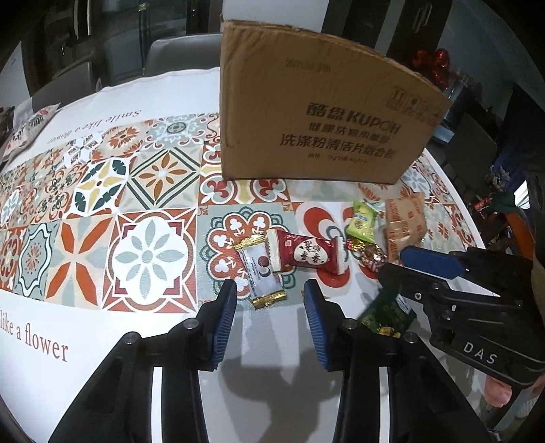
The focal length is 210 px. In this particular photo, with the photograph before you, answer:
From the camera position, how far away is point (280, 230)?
0.173 m

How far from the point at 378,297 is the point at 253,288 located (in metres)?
0.106

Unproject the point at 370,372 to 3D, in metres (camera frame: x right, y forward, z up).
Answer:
(0.033, 0.051, -0.046)

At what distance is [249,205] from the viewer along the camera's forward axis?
0.198 metres

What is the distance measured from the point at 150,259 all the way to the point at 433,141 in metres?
3.377

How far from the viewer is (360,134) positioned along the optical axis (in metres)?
0.172

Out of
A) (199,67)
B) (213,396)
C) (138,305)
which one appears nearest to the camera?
(213,396)

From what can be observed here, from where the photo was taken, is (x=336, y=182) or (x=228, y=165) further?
(x=336, y=182)

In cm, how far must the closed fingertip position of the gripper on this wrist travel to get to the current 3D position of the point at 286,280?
3.7

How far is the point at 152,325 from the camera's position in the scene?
0.130 m

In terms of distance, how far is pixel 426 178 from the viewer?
0.289 m

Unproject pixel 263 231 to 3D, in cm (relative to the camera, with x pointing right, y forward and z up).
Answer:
(-0.6, 18.5, 0.0)

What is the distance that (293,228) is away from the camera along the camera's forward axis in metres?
0.192

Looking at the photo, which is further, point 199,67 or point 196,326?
point 199,67

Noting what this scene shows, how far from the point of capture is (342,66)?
11.0 cm

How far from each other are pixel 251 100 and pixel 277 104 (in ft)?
0.065

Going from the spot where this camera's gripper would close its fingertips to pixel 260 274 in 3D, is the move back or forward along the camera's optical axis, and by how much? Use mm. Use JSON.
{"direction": "forward", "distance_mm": 26}

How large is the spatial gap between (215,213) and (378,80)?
0.185 meters

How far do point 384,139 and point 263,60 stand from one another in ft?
0.465

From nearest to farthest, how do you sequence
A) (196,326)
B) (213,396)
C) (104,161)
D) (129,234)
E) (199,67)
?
1. (196,326)
2. (213,396)
3. (129,234)
4. (104,161)
5. (199,67)

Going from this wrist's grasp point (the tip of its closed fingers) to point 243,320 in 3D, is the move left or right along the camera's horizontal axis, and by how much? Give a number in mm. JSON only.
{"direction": "left", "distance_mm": 20}

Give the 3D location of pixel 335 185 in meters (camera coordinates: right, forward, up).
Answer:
(0.076, 0.231, 0.054)

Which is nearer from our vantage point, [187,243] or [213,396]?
[213,396]

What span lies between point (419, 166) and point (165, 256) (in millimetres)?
419

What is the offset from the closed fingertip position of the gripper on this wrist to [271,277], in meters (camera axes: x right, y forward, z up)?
(0.002, 0.027, 0.000)

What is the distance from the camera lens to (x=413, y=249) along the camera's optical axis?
142 mm

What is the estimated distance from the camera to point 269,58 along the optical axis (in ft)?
0.339
